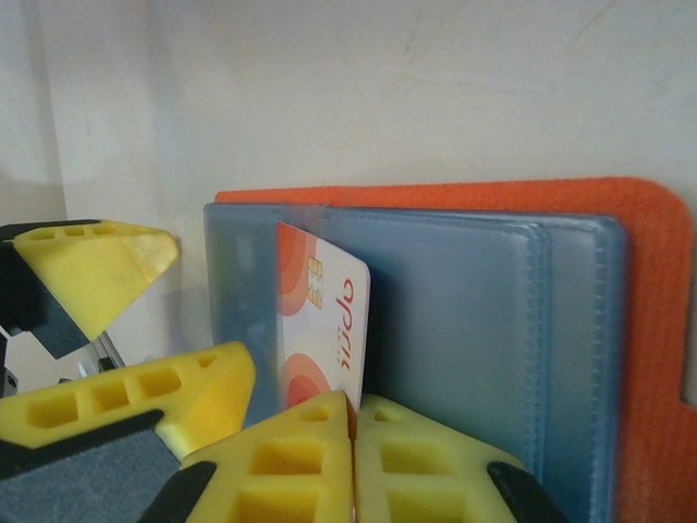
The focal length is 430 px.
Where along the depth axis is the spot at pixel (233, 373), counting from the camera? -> 12.3 centimetres
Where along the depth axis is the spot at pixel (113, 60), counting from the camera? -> 25.7 centimetres
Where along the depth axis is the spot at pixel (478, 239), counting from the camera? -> 7.1 centimetres
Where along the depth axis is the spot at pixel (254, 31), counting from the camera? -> 12.7 centimetres
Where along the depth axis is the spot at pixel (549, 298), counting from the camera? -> 6.3 centimetres
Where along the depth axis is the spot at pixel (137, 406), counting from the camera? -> 10.3 centimetres
